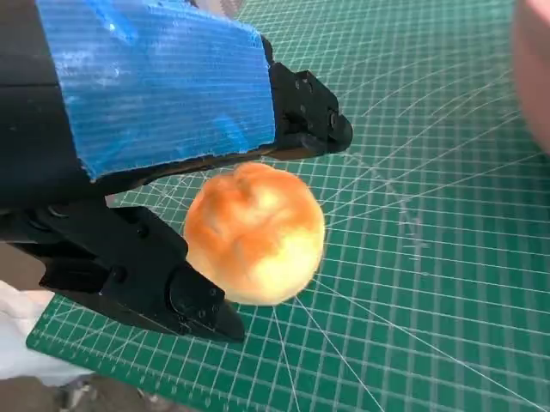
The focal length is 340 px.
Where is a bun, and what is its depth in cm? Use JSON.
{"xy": [255, 233], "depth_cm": 15.4}
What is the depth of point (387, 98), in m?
0.246
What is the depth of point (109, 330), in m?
0.191
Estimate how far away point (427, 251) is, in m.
0.174
